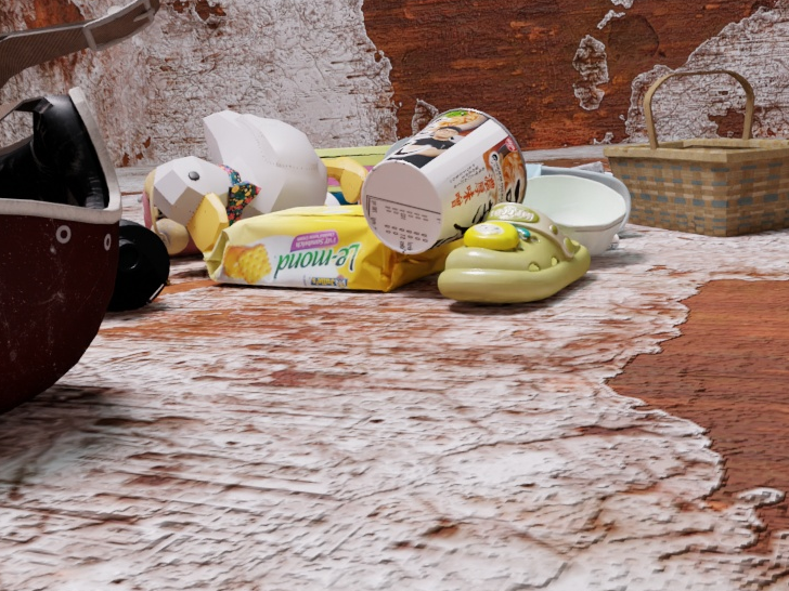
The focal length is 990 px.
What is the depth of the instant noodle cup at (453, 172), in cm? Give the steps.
Edges: (368, 224), (515, 137)
Actual size parallel to the image plane: about 15.7 cm
Size in pixels = sqrt((515 - 368)^2 + (224 - 137)^2) = 171 px
Depth = focal length * actual size / size in pixels = 990 * 15.7 / 171 = 90.9 cm
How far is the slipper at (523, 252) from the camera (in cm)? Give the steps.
Edges: (445, 259), (590, 259)
Actual size parallel to the image plane: about 12.8 cm
Size in pixels = 590 - 445 = 145 px
Depth = focal length * actual size / size in pixels = 990 * 12.8 / 145 = 87.4 cm
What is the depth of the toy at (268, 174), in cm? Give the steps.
Edges: (155, 231), (357, 160)
Actual size parallel to the image plane: about 25.3 cm
Size in pixels = sqrt((357 - 155)^2 + (231 - 160)^2) = 214 px
Depth = focal length * actual size / size in pixels = 990 * 25.3 / 214 = 117.0 cm
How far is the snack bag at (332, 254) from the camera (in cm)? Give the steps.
Edges: (220, 234), (459, 246)
Actual size parallel to the image plane: about 24.6 cm
Size in pixels = sqrt((459 - 220)^2 + (246 - 234)^2) = 239 px
Depth = focal length * actual size / size in pixels = 990 * 24.6 / 239 = 101.9 cm
